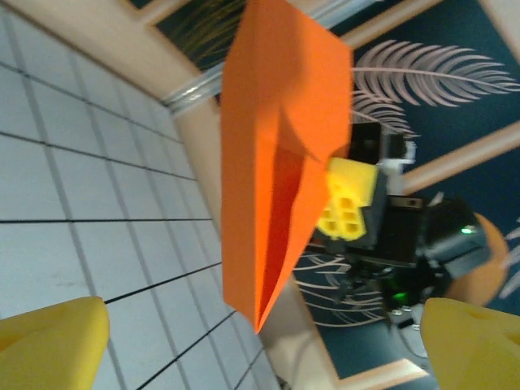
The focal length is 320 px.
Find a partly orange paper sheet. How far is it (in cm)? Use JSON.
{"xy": [288, 80], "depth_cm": 18.6}
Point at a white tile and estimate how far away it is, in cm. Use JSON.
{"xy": [28, 190], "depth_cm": 32.9}
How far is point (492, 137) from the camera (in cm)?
65.5
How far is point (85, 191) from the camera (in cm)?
40.7
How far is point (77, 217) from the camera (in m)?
0.375
